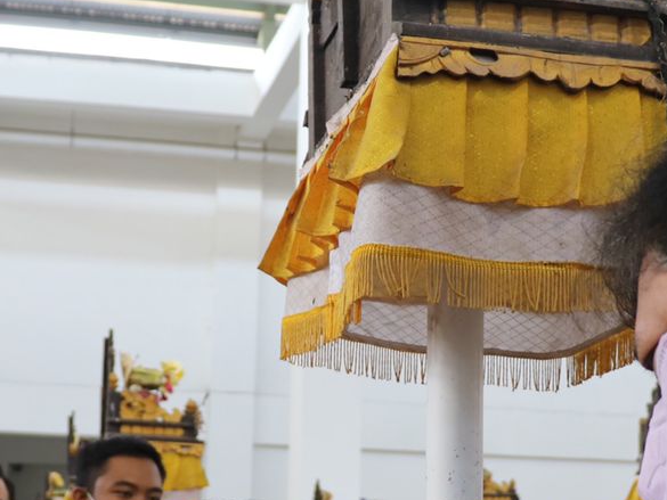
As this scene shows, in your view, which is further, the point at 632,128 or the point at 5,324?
the point at 5,324

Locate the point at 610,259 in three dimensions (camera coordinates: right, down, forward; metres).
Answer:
(0.29, 0.01, 1.40)

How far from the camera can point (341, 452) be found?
1278 cm

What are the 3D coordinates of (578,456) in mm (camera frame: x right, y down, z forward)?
(2673, 2243, 14276)

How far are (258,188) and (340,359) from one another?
11.1 metres

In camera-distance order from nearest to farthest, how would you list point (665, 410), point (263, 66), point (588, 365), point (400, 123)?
1. point (665, 410)
2. point (400, 123)
3. point (588, 365)
4. point (263, 66)

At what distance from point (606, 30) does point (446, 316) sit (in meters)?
0.58

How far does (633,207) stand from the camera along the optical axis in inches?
51.0

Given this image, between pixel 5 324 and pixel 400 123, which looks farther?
pixel 5 324

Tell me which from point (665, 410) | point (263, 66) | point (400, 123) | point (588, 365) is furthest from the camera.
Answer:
point (263, 66)

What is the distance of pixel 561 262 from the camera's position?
7.39 feet

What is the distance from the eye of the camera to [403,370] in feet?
9.37

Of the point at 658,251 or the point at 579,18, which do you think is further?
the point at 579,18

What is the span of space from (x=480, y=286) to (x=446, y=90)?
326 millimetres

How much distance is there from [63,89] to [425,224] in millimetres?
10628

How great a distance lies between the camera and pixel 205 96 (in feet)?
41.9

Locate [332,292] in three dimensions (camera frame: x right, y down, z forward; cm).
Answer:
(0, 8, 238)

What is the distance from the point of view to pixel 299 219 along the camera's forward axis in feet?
8.38

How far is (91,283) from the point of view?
13.4m

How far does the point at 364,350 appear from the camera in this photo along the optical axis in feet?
9.21

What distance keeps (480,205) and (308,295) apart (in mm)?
563

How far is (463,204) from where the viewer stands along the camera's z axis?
224 centimetres

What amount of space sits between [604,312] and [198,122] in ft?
35.6
